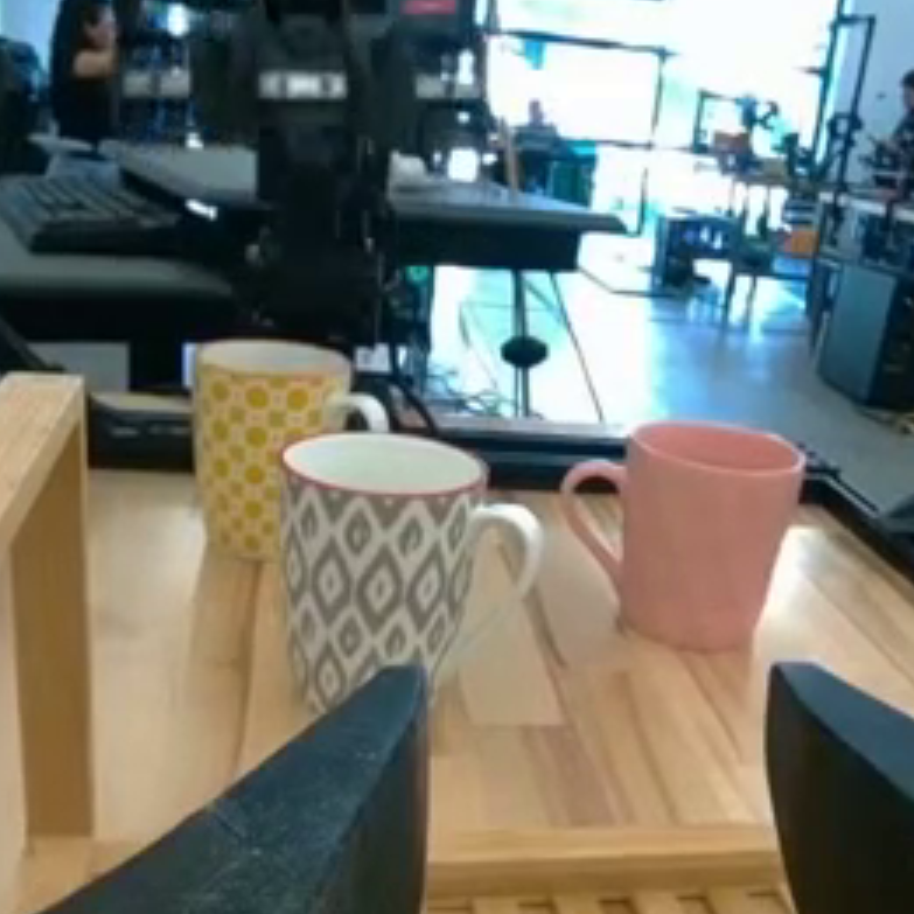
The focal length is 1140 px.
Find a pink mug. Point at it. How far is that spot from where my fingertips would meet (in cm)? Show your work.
Where the fingertips would meet: pixel (610, 707), depth ≈ 10.9 cm
Pink mug: pixel (705, 530), depth ≈ 55.6 cm
Ahead = object depth - fingertip depth = 55.6 - 10.9 = 44.7 cm
Right of the fingertips ≈ 9.0 cm
Down from the fingertips ≈ -1.0 cm
Total distance = sqrt(ahead^2 + right^2 + down^2) = sqrt(44.7^2 + 9.0^2 + (-1.0)^2) = 45.6 cm
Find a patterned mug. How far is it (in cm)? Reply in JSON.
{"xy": [379, 569], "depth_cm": 44.4}
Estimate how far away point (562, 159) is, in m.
4.898
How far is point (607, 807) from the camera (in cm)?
43.6
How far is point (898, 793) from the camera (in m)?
0.079
